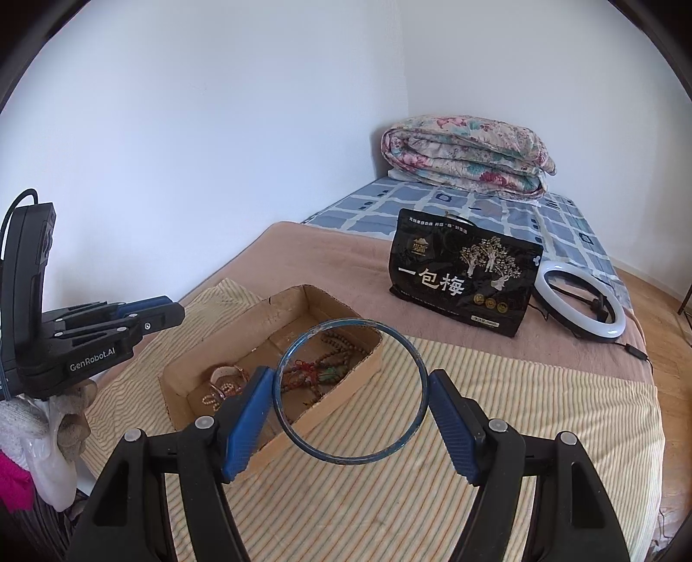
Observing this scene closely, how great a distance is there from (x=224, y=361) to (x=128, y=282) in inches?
11.37

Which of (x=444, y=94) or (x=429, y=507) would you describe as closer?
(x=429, y=507)

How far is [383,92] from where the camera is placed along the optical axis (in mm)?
966

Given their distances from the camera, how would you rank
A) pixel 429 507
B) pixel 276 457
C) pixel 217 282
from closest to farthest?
pixel 429 507, pixel 276 457, pixel 217 282

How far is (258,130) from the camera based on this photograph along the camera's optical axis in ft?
1.80

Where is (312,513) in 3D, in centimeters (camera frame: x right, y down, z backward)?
(-3.7, 21.9, -20.8)

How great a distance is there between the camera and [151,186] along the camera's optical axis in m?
0.38

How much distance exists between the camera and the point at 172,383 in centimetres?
29.4

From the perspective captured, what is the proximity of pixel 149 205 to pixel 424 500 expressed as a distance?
0.64 m

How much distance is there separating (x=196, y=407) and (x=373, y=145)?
116.2 cm

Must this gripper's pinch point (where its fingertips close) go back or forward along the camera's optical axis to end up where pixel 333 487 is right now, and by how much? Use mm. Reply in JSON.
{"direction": "forward", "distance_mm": 102}

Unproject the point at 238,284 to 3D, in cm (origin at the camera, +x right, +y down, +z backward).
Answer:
(-22.9, -3.4, -52.5)

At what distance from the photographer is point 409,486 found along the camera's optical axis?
0.740ft

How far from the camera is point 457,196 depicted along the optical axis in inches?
35.79

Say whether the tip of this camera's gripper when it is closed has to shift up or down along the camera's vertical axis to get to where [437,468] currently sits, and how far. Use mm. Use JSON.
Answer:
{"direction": "down", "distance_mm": 146}

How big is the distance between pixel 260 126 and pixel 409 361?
642 mm

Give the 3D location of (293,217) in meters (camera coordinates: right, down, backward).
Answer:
(-0.167, -0.255, -0.777)

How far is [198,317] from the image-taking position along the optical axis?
44.5 centimetres

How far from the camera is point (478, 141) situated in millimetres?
802

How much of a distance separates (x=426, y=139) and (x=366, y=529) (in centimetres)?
119.8

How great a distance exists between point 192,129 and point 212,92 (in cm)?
10.2

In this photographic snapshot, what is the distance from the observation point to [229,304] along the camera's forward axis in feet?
1.54

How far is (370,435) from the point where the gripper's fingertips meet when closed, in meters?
0.19

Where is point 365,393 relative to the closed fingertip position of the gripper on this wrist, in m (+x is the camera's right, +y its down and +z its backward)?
(0.021, 0.081, -0.194)

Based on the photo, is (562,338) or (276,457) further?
(562,338)

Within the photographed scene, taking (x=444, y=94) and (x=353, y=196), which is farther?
(x=444, y=94)

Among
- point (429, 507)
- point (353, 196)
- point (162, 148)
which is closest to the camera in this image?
point (429, 507)
